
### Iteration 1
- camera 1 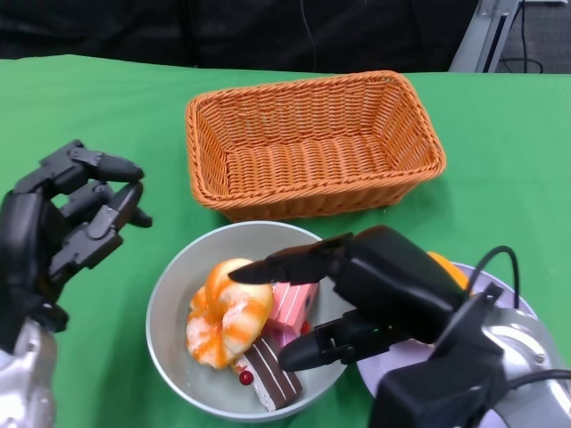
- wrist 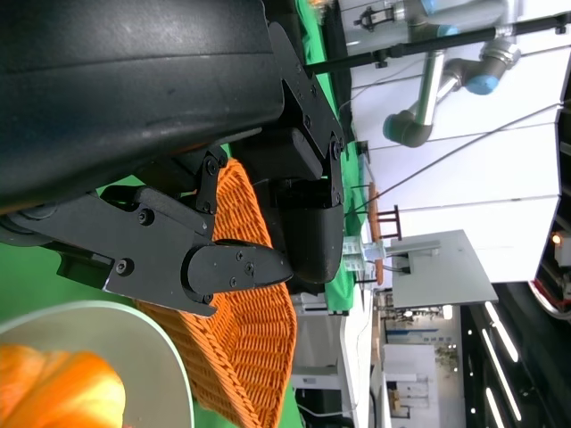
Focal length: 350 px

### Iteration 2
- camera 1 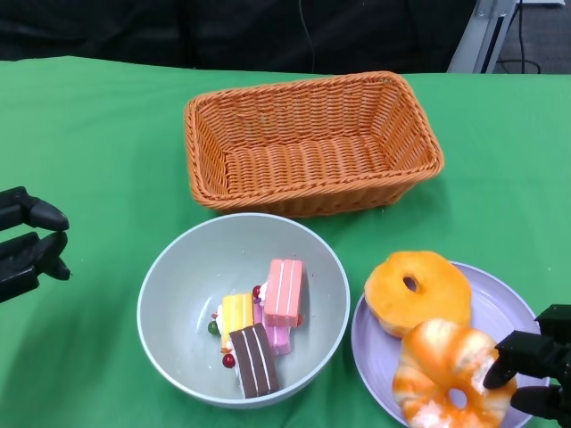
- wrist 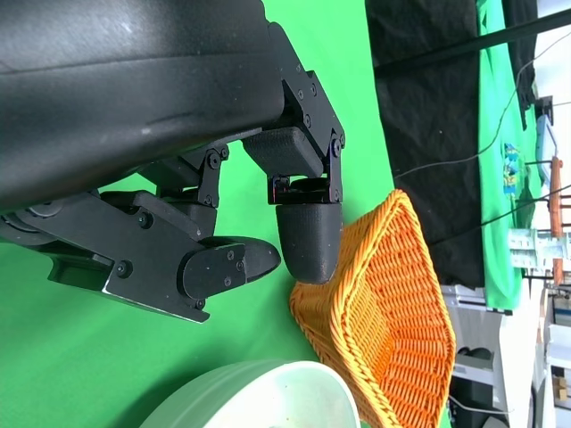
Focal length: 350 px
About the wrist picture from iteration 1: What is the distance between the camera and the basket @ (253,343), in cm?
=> Roughly 49.9 cm.
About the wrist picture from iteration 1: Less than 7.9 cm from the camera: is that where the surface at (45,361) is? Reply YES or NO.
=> NO.
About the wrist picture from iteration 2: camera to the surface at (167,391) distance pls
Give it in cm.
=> The camera is 25.6 cm from the surface at (167,391).
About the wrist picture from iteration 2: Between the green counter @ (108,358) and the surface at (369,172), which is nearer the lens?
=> The green counter @ (108,358) is nearer the lens.
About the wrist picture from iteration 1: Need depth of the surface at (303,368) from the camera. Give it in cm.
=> Maybe 131.8 cm.
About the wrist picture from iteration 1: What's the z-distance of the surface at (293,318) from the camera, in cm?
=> Approximately 51.8 cm.
